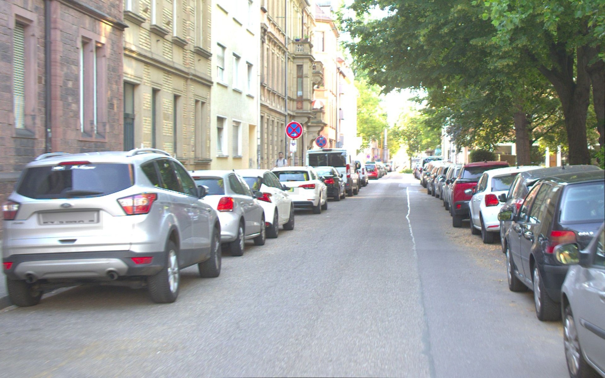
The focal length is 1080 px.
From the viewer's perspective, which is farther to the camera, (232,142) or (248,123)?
(248,123)

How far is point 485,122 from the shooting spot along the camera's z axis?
7173 centimetres

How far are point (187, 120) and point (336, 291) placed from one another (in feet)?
70.3

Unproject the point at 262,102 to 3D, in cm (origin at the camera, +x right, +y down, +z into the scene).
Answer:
(-171, -366, 4820)

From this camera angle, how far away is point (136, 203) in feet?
36.7

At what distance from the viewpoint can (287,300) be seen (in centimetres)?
1190

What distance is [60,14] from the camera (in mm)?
20953

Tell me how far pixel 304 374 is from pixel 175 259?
3.75 m

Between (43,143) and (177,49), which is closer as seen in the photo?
(43,143)

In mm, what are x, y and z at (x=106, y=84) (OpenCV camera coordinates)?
(-4362, -2240, 24245)

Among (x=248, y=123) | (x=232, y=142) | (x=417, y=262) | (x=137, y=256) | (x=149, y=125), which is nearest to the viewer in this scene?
(x=137, y=256)

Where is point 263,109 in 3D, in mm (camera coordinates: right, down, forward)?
(-1666, -3372, 48353)

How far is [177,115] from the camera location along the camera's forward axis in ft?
104

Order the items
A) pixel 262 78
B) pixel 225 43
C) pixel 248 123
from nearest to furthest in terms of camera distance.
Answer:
pixel 225 43 → pixel 248 123 → pixel 262 78

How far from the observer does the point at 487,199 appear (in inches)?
857

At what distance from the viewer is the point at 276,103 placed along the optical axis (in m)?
52.9

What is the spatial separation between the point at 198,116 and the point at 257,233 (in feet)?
53.5

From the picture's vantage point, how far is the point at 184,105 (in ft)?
107

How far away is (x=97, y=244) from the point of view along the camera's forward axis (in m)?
11.0

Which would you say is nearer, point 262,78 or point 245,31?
point 245,31

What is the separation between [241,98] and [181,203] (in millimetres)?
30411

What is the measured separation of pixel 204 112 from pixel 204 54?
1.90m

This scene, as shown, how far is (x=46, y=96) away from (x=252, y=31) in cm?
2505
